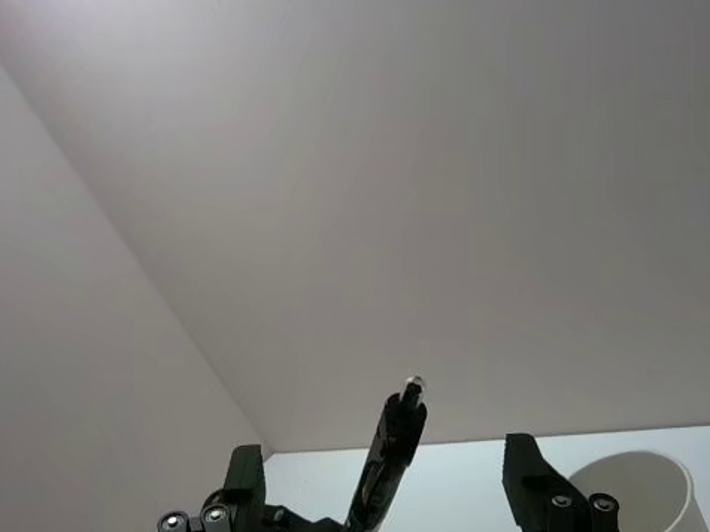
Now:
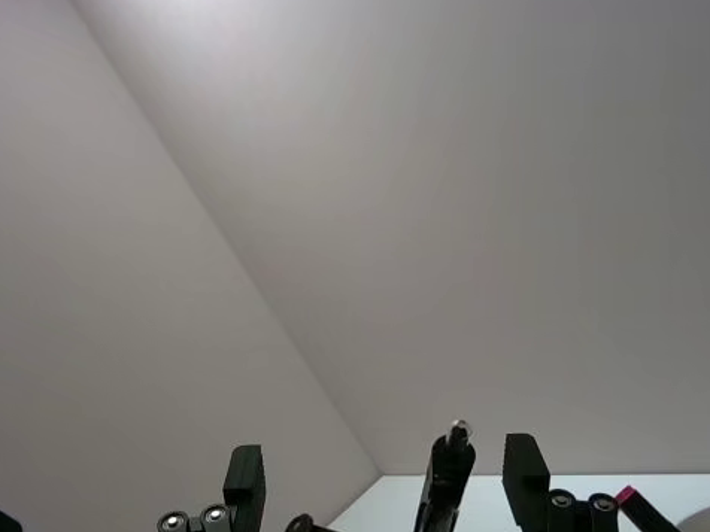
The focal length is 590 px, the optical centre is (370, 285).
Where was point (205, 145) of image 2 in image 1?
[82, 106]
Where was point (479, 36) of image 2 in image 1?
[386, 8]
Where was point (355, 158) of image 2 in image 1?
[253, 127]
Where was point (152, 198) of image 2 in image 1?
[21, 162]
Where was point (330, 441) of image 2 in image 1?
[221, 421]
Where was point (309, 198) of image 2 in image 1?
[202, 168]
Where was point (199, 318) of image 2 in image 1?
[77, 294]
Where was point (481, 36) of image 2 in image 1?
[388, 8]
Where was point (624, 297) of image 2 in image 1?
[516, 271]
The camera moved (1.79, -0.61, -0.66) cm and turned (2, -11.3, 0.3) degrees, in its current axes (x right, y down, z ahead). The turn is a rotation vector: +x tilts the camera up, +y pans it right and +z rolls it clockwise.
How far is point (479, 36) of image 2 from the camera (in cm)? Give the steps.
Match in image 1: (386, 8)
Lens distortion: small
Corrected for the turn = (386, 8) rotated by (-2, 11.3, -0.3) degrees = (502, 26)
Shift in x = 502 - 479 = 23 px
Pixels from centre = 502 - 370 = 132 px
Depth = (focal length · move right - pixels from centre · move ahead) / shift = (590 · 1.79 - 132 · (-0.66)) / 23 = (1056.1 - (-87.12)) / 23 = 1143.22 / 23 = 49.7 cm
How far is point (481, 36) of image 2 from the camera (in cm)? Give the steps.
Match in image 1: (388, 8)
Lens distortion: small
Corrected for the turn = (388, 8) rotated by (-2, 11.3, -0.3) degrees = (504, 26)
Shift in x = 504 - 481 = 23 px
Pixels from centre = 504 - 370 = 134 px
Depth = (focal length · move right - pixels from centre · move ahead) / shift = (590 · 1.79 - 134 · (-0.66)) / 23 = (1056.1 - (-88.44)) / 23 = 1144.54 / 23 = 49.8 cm
